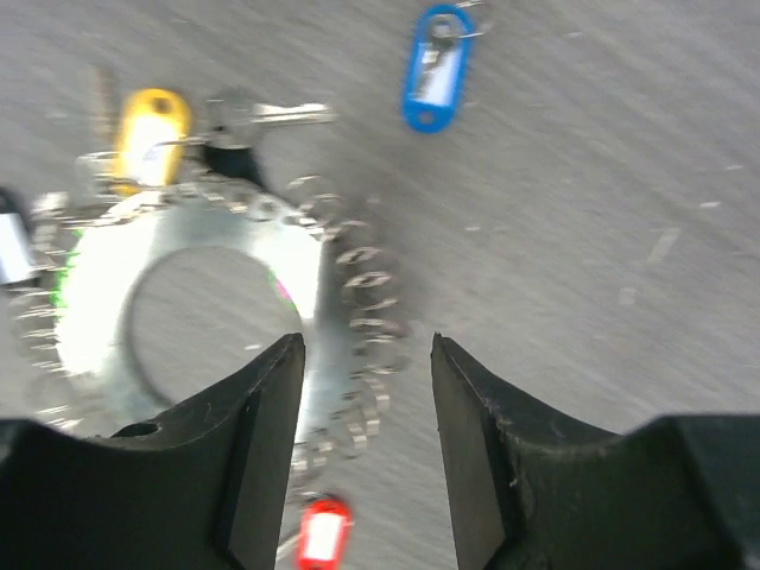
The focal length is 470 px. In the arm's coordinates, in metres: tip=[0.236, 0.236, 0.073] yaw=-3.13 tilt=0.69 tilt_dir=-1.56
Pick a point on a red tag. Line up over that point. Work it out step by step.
Red tag: pixel (325, 521)
Spot straight below the gripper: (369, 305)
Error right in the image ≈ -0.022 m
Error up in the image ≈ -0.114 m
Image right, in the arm's axes = (cos(yaw), sin(yaw)) = (cos(-3.13), sin(-3.13)) = (-1.000, -0.012)
Image up, in the arm's axes = (-sin(yaw), cos(yaw)) = (0.012, -1.000)
Move = error right × image right + error up × image up = -0.022 × (-1.000, -0.012) + (-0.114) × (0.012, -1.000) = (0.021, 0.114) m
Target = tip + move = (0.236, 0.236) + (0.021, 0.114) = (0.257, 0.350) m
Distance to move = √(0.021² + 0.114²) = 0.116 m
Already lined up (within 0.02 m)? 0.116 ≥ 0.02, so no
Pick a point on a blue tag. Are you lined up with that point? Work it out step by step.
Blue tag: pixel (429, 112)
Spot straight below the gripper: (369, 305)
Error right in the image ≈ 0.025 m
Error up in the image ≈ 0.082 m
Image right, in the arm's axes = (cos(yaw), sin(yaw)) = (cos(-3.13), sin(-3.13)) = (-1.000, -0.012)
Image up, in the arm's axes = (-sin(yaw), cos(yaw)) = (0.012, -1.000)
Move = error right × image right + error up × image up = 0.025 × (-1.000, -0.012) + 0.082 × (0.012, -1.000) = (-0.024, -0.082) m
Target = tip + move = (0.236, 0.236) + (-0.024, -0.082) = (0.212, 0.154) m
Distance to move = √((-0.024)² + (-0.082)²) = 0.085 m
Lined up (within 0.02 m)? 0.085 ≥ 0.02, so no
